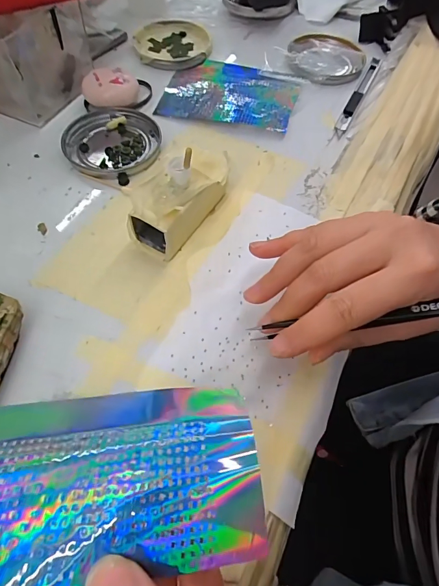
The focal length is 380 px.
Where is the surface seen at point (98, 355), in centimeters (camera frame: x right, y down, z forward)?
(-7.2, 3.7, 22.5)

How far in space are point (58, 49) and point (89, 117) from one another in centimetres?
5.6

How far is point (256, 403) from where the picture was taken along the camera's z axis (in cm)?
21.3

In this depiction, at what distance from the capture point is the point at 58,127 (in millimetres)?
334

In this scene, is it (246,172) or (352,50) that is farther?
(352,50)

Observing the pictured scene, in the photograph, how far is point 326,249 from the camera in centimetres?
19.9

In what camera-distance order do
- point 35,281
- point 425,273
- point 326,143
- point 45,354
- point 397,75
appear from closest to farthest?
point 425,273 < point 45,354 < point 35,281 < point 326,143 < point 397,75

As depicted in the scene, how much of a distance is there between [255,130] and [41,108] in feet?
0.620

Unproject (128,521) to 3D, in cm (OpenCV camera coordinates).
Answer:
(-2.9, 7.1, 11.8)

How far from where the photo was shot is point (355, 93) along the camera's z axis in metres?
0.358

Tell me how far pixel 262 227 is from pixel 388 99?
8.03 inches

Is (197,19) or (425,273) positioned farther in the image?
(197,19)

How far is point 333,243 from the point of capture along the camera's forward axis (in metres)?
0.199

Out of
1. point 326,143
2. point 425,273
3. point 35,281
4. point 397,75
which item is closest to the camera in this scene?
point 425,273

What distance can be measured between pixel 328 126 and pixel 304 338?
236mm

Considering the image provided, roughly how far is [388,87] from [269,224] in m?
0.216

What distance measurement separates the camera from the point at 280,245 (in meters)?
0.225

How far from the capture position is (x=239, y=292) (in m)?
0.249

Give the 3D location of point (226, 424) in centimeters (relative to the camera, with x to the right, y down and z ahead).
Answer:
(0.3, 4.9, 14.0)

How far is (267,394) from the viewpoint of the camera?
21.5 centimetres

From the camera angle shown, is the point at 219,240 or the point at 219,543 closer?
the point at 219,543

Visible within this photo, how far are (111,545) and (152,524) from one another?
0.013m

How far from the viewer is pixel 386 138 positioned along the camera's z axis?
33.0cm
